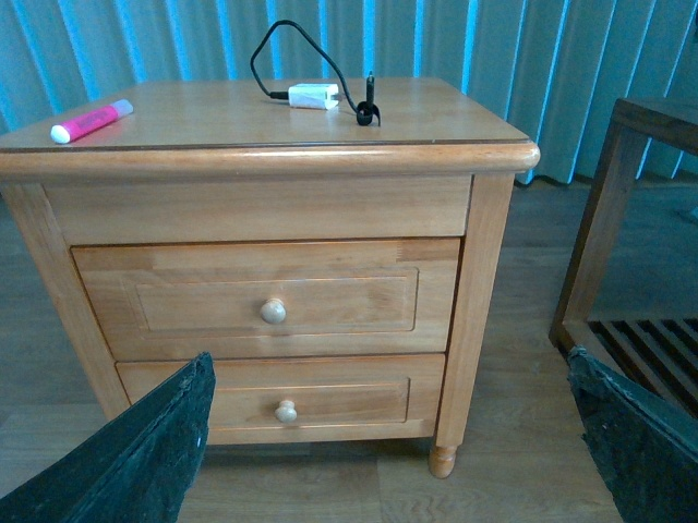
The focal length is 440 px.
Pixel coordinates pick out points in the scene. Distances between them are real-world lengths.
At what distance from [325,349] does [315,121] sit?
0.24m

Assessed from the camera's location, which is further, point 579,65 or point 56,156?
point 579,65

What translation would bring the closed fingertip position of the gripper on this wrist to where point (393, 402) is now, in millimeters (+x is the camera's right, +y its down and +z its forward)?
(45, 144, 432)

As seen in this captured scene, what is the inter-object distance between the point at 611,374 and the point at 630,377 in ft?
2.54

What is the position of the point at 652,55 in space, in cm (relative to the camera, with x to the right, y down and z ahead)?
(90.6, -63.6, 128.8)

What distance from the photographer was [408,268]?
1.413ft

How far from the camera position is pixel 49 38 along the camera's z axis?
47.90 inches

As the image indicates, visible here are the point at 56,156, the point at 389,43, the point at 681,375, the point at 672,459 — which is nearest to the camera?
the point at 672,459

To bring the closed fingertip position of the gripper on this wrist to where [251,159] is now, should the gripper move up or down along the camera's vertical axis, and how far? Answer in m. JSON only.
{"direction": "up", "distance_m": 0.111}

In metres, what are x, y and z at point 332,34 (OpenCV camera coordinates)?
(-0.053, -0.676, 1.251)

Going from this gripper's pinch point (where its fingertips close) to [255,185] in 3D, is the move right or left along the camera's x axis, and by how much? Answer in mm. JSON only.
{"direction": "left", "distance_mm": 90}

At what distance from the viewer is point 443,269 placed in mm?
433

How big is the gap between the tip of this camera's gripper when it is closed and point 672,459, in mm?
55

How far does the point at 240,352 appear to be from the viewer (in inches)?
18.94

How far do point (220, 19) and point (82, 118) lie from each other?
39.90 inches

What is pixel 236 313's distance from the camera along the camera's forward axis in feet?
1.48

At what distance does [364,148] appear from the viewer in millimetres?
362

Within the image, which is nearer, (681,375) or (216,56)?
(681,375)

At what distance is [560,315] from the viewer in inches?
32.67

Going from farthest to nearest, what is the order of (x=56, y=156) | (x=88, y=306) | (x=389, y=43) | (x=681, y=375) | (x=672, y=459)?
1. (x=389, y=43)
2. (x=681, y=375)
3. (x=88, y=306)
4. (x=56, y=156)
5. (x=672, y=459)

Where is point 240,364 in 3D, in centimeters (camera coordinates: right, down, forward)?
(-12.4, 11.0, 48.9)

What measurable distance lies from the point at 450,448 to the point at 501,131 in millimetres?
427

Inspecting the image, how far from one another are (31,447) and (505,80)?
144.6cm

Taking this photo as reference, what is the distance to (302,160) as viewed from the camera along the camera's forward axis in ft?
1.18

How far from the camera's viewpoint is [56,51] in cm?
123.4

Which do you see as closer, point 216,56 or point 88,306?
point 88,306

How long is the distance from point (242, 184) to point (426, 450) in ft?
1.68
